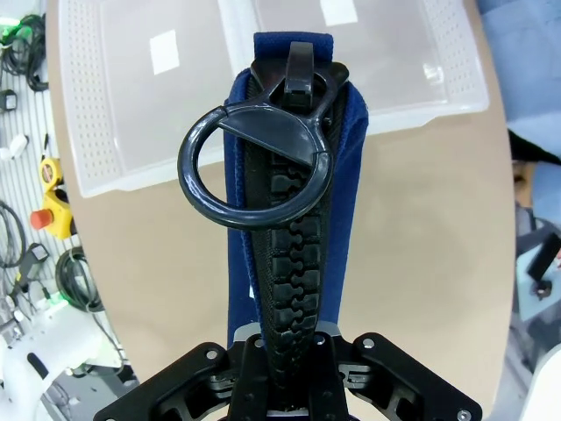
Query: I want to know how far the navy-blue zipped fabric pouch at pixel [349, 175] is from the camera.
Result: approximately 11.9 cm
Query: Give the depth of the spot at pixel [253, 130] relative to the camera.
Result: approximately 8.0 cm
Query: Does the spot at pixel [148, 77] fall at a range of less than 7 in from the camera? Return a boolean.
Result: false
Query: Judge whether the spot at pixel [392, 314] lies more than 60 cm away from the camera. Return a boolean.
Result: false
